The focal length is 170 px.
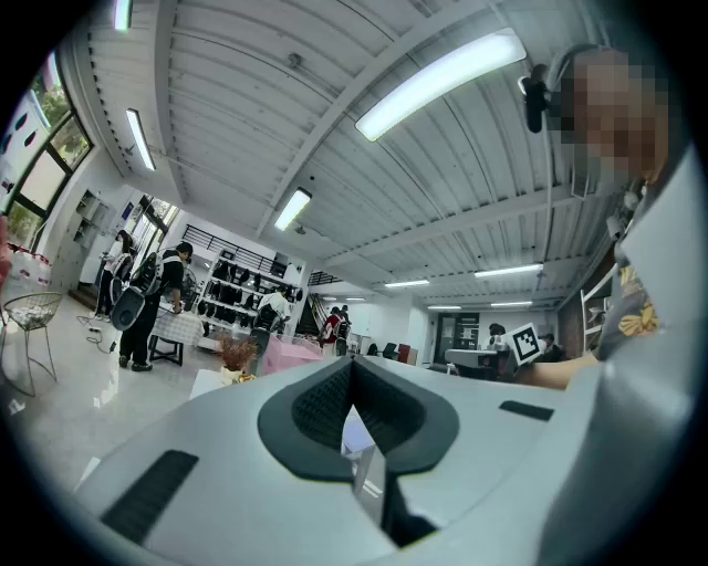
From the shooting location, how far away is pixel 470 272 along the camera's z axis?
3.27 meters

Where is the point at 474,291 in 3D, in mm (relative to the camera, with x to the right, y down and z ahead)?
(3460, 285, 4166)

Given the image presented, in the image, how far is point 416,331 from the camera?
4941 mm

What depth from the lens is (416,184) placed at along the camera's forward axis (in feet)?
5.47

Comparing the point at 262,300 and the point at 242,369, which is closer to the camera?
the point at 242,369

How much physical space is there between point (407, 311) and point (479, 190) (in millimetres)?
3884

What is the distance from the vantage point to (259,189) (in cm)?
211.1

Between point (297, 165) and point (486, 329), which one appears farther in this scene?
point (486, 329)

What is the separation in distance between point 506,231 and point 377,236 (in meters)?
2.04

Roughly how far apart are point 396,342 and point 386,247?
329.5 cm

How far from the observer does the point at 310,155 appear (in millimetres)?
1477

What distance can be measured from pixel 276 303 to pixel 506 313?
20.908 ft

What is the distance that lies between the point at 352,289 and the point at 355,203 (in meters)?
3.55

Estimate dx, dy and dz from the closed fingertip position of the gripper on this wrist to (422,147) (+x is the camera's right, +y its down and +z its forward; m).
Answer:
(0.639, -1.306, 1.140)

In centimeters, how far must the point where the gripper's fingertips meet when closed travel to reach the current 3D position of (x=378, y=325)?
552.3

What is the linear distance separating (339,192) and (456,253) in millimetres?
2286

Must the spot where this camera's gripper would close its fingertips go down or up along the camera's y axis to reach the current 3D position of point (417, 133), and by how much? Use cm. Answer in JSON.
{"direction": "up", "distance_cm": 136.0}

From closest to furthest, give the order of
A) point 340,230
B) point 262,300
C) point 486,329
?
point 262,300 < point 340,230 < point 486,329

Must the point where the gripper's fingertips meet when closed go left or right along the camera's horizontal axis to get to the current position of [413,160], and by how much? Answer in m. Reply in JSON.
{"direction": "right", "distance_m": 0.598}

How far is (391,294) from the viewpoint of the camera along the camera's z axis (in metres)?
5.33

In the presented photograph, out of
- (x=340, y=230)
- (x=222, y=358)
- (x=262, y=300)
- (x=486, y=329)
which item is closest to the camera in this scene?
(x=222, y=358)

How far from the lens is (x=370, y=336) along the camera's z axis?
549.4 centimetres

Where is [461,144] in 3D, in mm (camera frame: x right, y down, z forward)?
(983, -1239, 1092)

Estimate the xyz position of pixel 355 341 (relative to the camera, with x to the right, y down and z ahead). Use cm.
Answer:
(10.1, 205.9, 556.0)

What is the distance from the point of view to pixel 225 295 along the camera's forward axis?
2.60m

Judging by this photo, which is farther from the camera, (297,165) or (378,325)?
(378,325)

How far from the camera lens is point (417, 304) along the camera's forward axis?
16.696 ft
